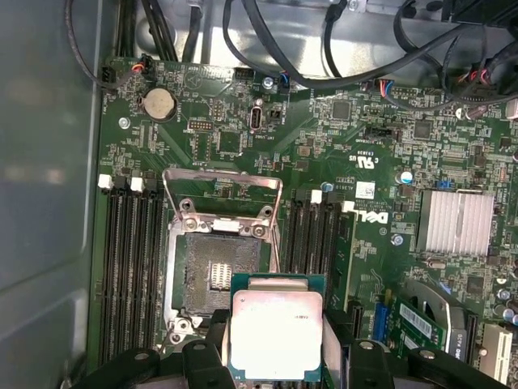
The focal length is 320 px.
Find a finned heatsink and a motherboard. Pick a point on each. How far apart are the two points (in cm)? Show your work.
Finned heatsink: at (456, 219), depth ~ 21.7 cm
Motherboard: at (425, 181), depth ~ 22.6 cm
Gap in the image plane ~ 3.1 cm
Depth gap = 22.6 - 21.7 = 0.9 cm
Distance = sqrt(gap in the image plane**2 + depth gap**2) = sqrt(3.1**2 + 0.9**2) = 3.2 cm
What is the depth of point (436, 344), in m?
0.161
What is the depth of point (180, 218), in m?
0.221
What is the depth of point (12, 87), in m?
0.139
